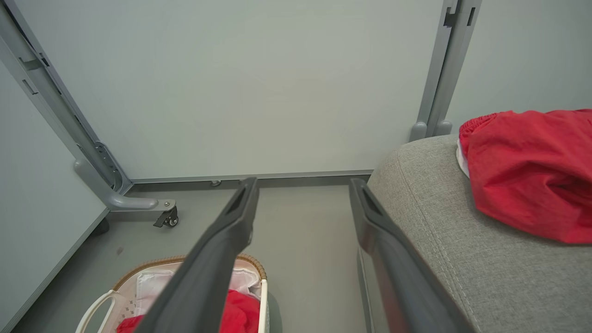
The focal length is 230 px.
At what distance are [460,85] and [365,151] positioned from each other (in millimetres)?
278

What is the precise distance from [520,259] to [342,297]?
1.251 feet

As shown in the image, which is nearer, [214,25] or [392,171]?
[392,171]

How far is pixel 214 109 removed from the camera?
1.992ft

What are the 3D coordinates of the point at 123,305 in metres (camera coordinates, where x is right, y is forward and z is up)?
(-0.324, 0.408, -0.261)

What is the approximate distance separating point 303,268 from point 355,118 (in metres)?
0.406

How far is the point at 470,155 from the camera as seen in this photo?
0.813ft

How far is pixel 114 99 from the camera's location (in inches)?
23.64

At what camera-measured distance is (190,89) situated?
57.5 centimetres

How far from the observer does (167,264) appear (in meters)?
0.440

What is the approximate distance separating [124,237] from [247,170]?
426 millimetres

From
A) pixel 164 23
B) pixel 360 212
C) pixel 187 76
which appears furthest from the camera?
pixel 187 76

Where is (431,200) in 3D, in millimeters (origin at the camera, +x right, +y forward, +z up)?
(160, 264, -40)

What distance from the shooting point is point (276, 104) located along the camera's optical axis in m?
0.591

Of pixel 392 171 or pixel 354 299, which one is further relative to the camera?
pixel 354 299

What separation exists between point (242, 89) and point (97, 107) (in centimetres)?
42.7

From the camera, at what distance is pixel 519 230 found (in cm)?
19.9

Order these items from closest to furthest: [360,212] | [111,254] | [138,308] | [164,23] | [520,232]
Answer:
[360,212], [520,232], [138,308], [164,23], [111,254]

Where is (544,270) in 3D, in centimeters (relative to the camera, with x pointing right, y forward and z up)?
(20.0, 17.0, -8.5)

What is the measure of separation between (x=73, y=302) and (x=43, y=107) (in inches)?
19.10

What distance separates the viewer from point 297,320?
46.2 centimetres

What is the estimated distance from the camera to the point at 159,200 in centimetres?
69.0

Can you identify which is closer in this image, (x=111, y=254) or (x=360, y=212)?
(x=360, y=212)
